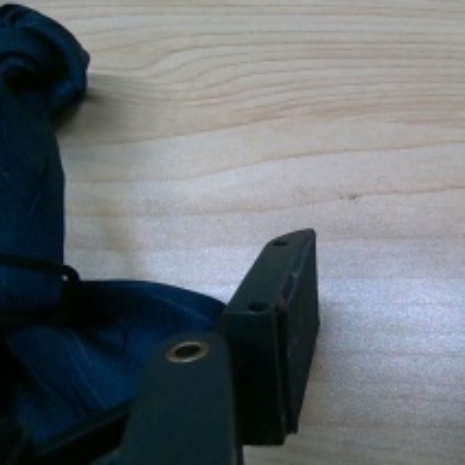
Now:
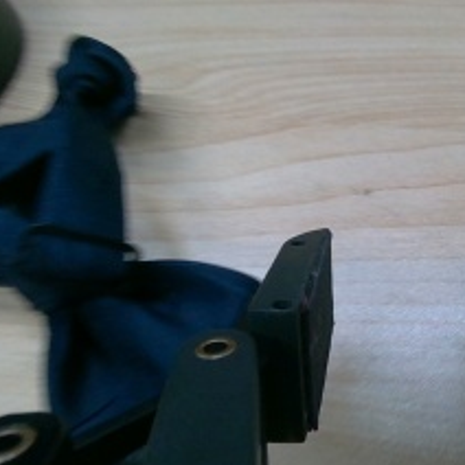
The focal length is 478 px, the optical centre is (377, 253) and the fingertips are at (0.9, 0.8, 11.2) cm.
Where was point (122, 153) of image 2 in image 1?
[68, 144]
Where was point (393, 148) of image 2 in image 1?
[384, 145]
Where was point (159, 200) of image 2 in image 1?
[111, 202]
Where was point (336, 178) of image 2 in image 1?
[318, 180]
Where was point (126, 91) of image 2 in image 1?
[70, 72]
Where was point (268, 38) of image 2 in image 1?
[244, 14]
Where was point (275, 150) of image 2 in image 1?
[248, 145]
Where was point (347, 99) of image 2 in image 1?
[332, 88]
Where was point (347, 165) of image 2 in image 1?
[331, 165]
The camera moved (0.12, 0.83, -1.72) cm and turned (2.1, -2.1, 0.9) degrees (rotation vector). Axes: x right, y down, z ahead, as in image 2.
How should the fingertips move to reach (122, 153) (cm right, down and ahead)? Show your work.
Same point in image 1: (68, 144)
Lens distortion: small
Corrected for the turn = (68, 144) rotated by (-2.1, 2.1, -0.9) degrees = (93, 169)
Parallax in x = 93 − 122 = -29 px
Pixels from centre = 93 − 377 = -284 px
Depth = (focal length × move right − pixels from centre × move ahead) / parallax = (478 × 0.12 − (-284) × (-1.72)) / (-29) = (57.36 − 488.48) / (-29) = -431.12 / (-29) = 14.9 cm
Right of the camera = (x − centre x) × depth / focal length = (122 − 377) × 14.9 / 478 = -7.9 cm
Down from the camera = (y − centre y) × depth / focal length = (153 − 253) × 14.9 / 478 = -3.1 cm
Offset = (right, down, depth) − fingertips = (-7.9, -3.1, 14.9) − (0.9, 0.8, 11.2) = (-8.8, -3.9, 3.7) cm
Between the fingers? no
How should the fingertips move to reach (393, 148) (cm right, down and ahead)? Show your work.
Same point in image 1: (384, 145)
Lens distortion: small
Corrected for the turn = (384, 145) rotated by (-2.1, 2.1, -0.9) degrees = (400, 163)
Parallax in y = 163 − 148 = 15 px
Pixels from centre = 163 − 253 = -90 px
Depth = (focal length × move down − pixels from centre × move ahead) / parallax = (478 × 0.83 − (-90) × (-1.72)) / 15 = (396.74 − 154.8) / 15 = 241.94 / 15 = 16.1 cm
Right of the camera = (x − centre x) × depth / focal length = (393 − 377) × 16.1 / 478 = 0.5 cm
Down from the camera = (y − centre y) × depth / focal length = (148 − 253) × 16.1 / 478 = -3.5 cm
Offset = (right, down, depth) − fingertips = (0.5, -3.5, 16.1) − (0.9, 0.8, 11.2) = (-0.4, -4.3, 4.9) cm
Between the fingers? no
